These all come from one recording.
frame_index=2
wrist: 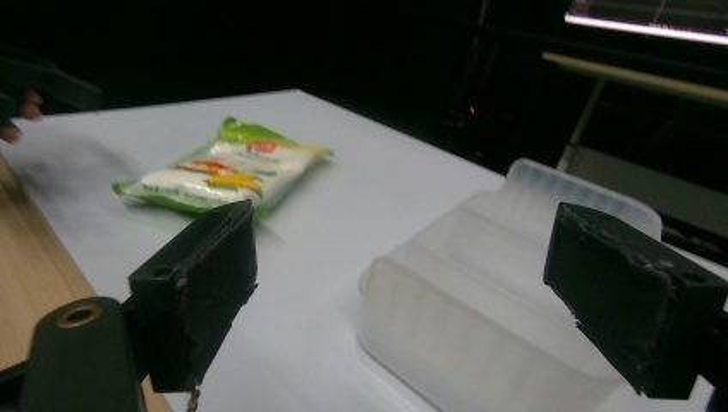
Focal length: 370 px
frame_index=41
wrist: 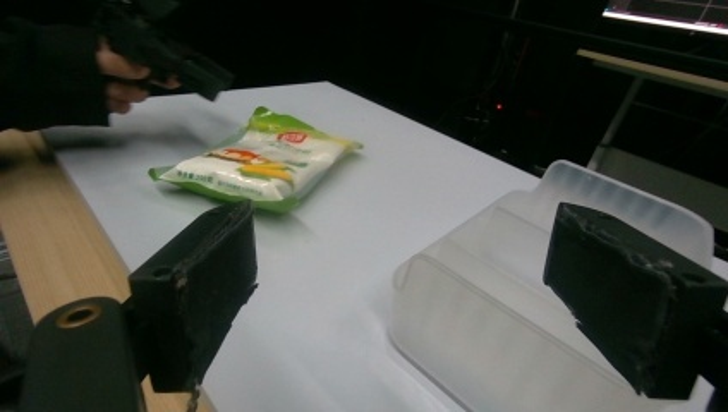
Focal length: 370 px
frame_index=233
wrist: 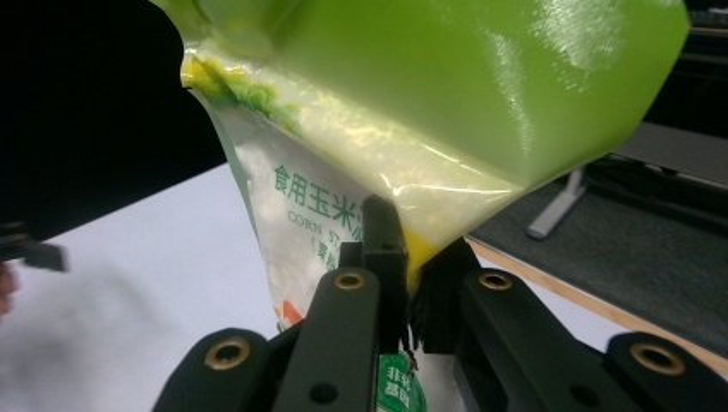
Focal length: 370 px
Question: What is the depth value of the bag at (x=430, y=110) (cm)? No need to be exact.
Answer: 10

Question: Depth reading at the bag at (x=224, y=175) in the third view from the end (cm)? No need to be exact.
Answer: 35

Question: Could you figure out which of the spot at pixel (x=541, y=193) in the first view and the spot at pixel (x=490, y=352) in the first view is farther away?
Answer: spot at pixel (x=541, y=193) in the first view

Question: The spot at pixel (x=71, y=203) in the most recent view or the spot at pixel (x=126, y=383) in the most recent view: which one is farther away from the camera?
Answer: spot at pixel (x=71, y=203) in the most recent view

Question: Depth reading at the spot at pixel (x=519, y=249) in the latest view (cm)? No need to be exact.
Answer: 147

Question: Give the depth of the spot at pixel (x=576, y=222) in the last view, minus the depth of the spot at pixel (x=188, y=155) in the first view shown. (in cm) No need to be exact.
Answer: 114

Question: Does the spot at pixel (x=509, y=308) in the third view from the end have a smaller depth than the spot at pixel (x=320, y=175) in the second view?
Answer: Yes

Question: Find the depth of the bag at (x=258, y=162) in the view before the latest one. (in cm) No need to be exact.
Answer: 36

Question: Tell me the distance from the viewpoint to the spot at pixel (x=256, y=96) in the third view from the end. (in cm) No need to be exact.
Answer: 73

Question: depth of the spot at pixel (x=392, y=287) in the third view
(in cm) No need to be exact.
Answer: 8

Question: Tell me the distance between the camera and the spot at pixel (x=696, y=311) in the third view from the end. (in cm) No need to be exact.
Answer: 6

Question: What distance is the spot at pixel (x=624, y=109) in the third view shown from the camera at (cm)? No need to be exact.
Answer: 8

